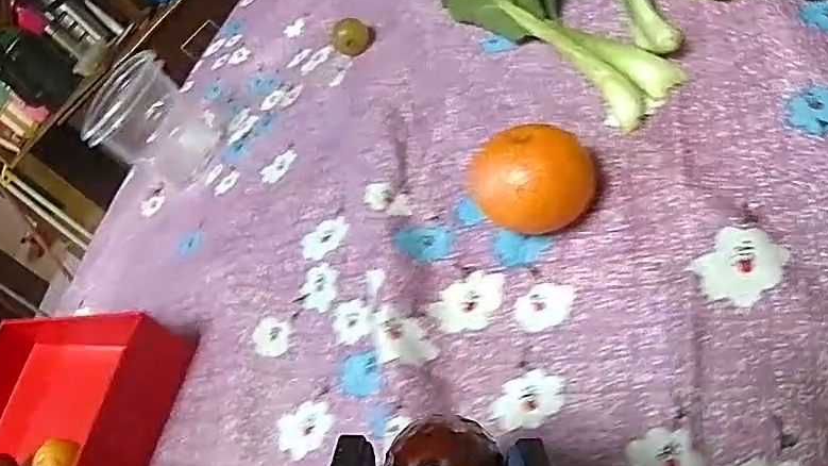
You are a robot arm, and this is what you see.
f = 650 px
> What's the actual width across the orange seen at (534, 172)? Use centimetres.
3.5 centimetres
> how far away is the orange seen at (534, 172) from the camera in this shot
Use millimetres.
185 millimetres
